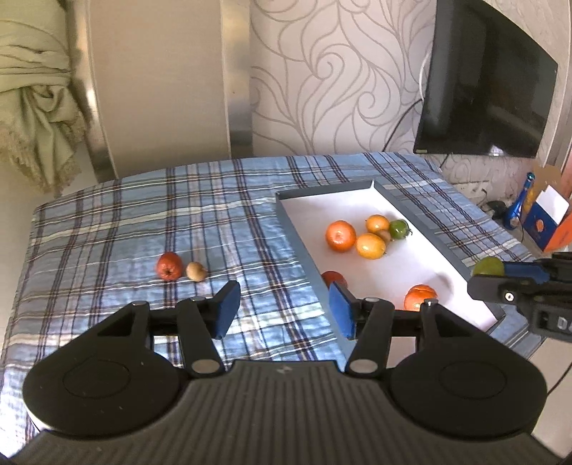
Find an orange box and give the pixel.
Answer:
[559, 235]

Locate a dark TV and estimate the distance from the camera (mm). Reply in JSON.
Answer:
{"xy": [486, 89], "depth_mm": 582}

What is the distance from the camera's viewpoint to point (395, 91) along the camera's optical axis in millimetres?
637

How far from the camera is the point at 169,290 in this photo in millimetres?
291

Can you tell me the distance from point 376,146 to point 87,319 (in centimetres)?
78.8

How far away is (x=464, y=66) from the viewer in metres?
0.523

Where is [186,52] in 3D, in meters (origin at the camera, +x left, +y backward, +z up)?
(0.198, -0.426, 0.344)

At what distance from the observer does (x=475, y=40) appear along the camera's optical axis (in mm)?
470

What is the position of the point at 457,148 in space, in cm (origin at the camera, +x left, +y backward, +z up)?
(-55.3, -70.7, 24.6)

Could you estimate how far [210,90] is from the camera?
1.609 feet

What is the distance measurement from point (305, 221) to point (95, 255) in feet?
1.058

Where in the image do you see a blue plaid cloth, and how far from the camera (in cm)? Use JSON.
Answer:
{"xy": [107, 228], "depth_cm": 37.4}

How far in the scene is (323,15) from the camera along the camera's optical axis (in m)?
0.473

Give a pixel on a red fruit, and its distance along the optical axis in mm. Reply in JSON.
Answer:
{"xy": [169, 266], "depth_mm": 292}

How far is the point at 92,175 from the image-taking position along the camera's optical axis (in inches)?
19.84

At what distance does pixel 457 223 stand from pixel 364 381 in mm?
455

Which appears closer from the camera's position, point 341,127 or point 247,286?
point 247,286

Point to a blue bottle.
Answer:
[518, 200]

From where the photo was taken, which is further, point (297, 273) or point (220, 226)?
point (220, 226)

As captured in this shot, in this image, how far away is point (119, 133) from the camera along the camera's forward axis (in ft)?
1.586

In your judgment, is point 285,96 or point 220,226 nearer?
point 220,226

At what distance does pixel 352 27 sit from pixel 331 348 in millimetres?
666

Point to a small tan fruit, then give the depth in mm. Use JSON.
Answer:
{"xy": [196, 271], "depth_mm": 297}
